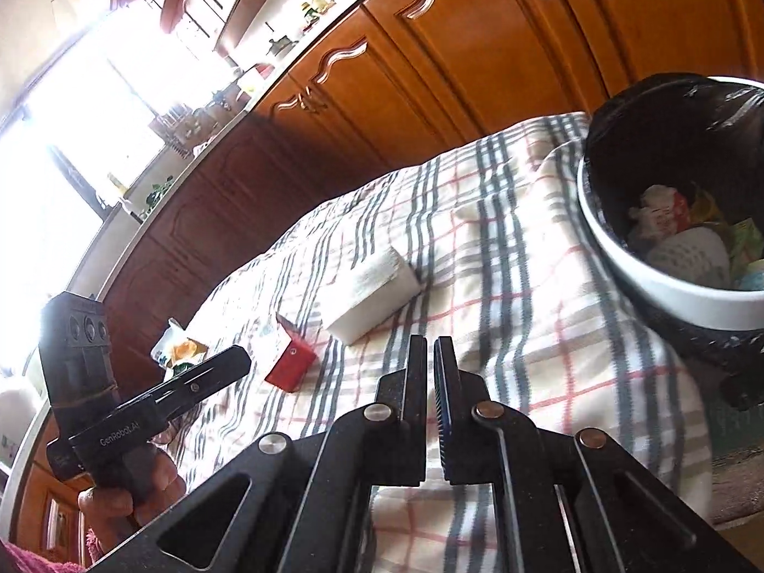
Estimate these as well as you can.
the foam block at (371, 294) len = 82 mm
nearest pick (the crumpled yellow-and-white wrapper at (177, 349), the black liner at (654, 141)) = the black liner
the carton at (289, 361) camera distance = 264 mm
